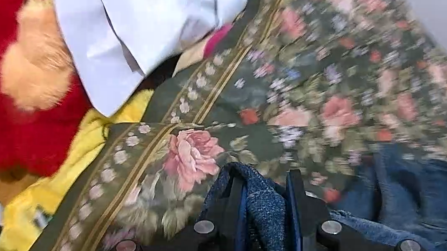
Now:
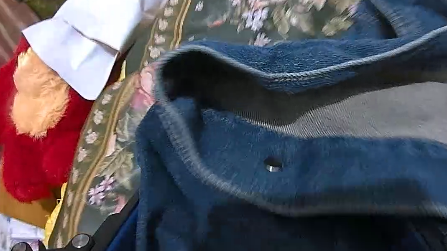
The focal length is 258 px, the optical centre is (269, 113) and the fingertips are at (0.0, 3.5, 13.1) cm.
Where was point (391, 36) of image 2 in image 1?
[377, 211]
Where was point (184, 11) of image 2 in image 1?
[225, 79]
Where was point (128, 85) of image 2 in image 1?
[161, 141]
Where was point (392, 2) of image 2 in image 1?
[389, 182]
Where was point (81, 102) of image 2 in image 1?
[81, 97]
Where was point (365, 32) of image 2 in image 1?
[363, 193]
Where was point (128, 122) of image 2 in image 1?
[156, 183]
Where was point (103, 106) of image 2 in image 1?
[128, 148]
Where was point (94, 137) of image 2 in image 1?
[111, 175]
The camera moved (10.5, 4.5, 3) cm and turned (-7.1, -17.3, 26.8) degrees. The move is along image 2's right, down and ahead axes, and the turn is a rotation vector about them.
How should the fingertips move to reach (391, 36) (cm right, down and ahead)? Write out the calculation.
Same point in image 1: (377, 211)
Lens distortion: too large to triangulate
Depth: about 15.2 cm
Right of the camera: about 8.1 cm
Down from the camera: about -5.1 cm
Offset = (right, down, depth) - fingertips = (8.1, -5.1, 15.2) - (0.0, 3.5, 13.1) = (8.1, -8.6, 2.1) cm
Between the fingers? no
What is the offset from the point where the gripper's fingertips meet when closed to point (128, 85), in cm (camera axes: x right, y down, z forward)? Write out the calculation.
Same point in image 1: (161, 141)
Lens distortion: too large to triangulate
Depth: about 19.4 cm
Right of the camera: about -12.0 cm
Down from the camera: about -2.4 cm
Offset = (right, down, depth) - fingertips = (-12.0, -2.4, 19.4) - (0.0, 3.5, 13.1) = (-12.0, -5.9, 6.3) cm
Between the fingers? no
